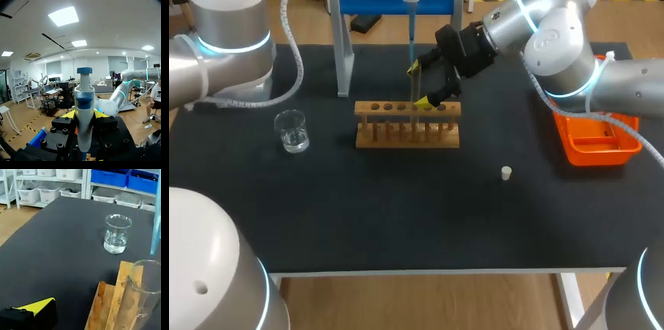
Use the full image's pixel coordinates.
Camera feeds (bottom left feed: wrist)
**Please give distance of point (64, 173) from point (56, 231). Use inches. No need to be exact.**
Around 59 in.

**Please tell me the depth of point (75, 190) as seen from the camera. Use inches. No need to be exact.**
Estimated at 81 in.

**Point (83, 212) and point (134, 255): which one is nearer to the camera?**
Pretty sure it's point (134, 255).

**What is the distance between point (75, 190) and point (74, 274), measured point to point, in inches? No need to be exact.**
The distance is about 76 in.

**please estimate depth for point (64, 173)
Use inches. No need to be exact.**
Close to 66 in.

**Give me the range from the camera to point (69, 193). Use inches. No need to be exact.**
I'd say 76 in.

